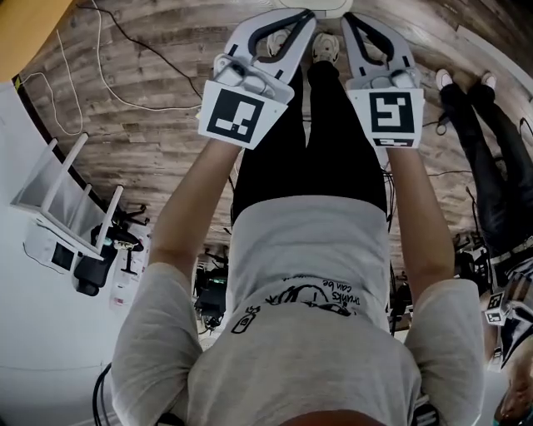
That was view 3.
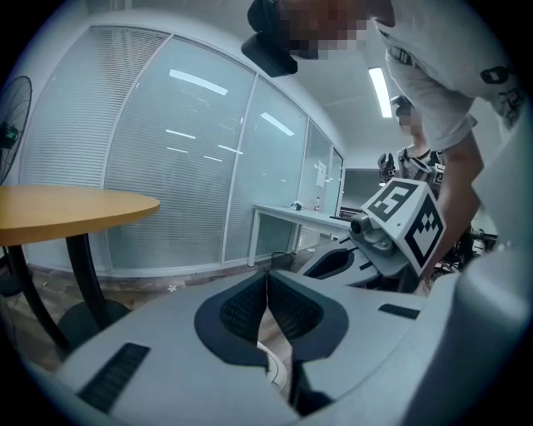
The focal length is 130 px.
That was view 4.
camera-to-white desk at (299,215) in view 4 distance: 0.94 m
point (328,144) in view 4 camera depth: 2.38 m
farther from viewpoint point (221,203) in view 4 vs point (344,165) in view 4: point (344,165) in view 4
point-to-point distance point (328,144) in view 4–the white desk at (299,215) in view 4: 2.33 m
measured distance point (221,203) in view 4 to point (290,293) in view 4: 1.20 m
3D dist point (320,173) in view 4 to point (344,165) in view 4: 1.64 m
